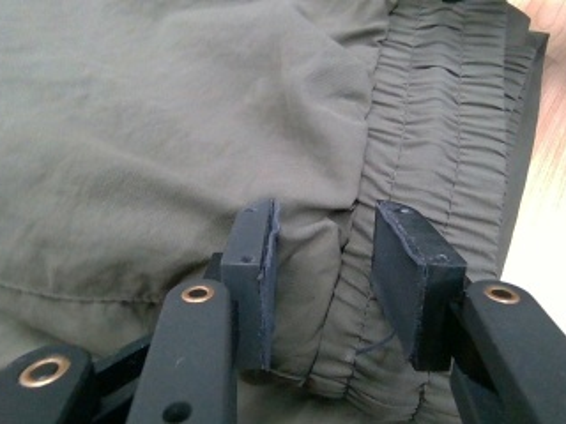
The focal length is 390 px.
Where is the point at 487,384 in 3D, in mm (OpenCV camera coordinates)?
(32, 27, 60)

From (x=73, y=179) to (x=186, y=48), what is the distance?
0.085 metres

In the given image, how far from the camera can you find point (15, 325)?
0.102 meters

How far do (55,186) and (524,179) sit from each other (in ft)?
0.626

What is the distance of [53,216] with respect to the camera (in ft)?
0.348

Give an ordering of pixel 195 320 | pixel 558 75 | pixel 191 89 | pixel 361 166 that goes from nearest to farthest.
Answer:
pixel 195 320, pixel 361 166, pixel 191 89, pixel 558 75

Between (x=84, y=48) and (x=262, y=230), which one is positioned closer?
(x=262, y=230)

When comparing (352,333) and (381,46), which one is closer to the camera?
(352,333)

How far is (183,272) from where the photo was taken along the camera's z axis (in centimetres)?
10.3

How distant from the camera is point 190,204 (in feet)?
0.383

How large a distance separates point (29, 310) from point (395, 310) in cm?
9.2

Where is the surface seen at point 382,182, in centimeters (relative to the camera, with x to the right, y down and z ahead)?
(3.5, -1.0, 13.3)

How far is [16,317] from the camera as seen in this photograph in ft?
0.331

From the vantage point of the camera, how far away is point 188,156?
0.130 m

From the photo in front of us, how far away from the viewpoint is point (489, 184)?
13.6cm

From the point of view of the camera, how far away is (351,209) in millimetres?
125

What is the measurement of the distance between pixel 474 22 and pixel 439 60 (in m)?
0.032
